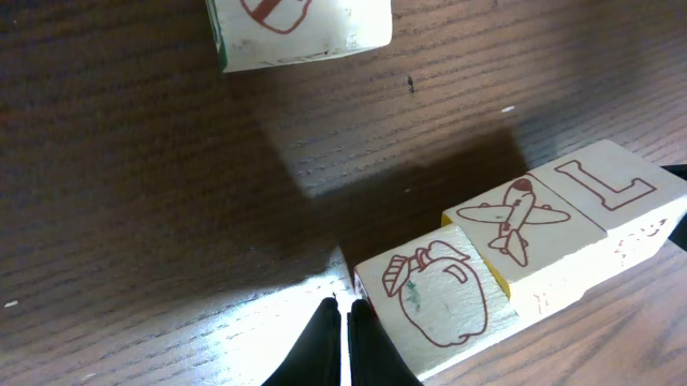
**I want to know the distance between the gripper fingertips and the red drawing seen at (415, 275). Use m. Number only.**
0.025

